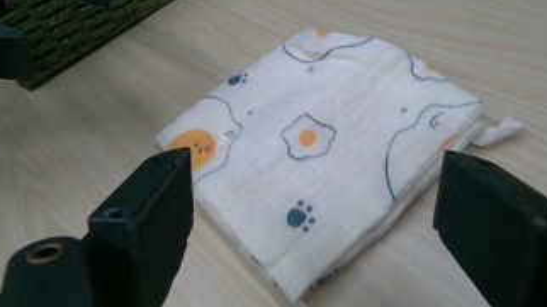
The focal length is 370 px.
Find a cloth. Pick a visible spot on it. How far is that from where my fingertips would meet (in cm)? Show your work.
Where the fingertips would meet: at (307, 165), depth ~ 11.2 cm
Cloth: at (321, 131), depth ~ 21.5 cm
Ahead = object depth - fingertip depth = 21.5 - 11.2 = 10.3 cm
Right of the fingertips ~ 1.7 cm
Down from the fingertips ~ -1.4 cm
Distance = sqrt(ahead**2 + right**2 + down**2) = sqrt(10.3**2 + 1.7**2 + (-1.4)**2) = 10.5 cm
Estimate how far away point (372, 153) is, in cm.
19.9
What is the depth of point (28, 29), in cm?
31.1
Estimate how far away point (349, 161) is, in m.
0.201
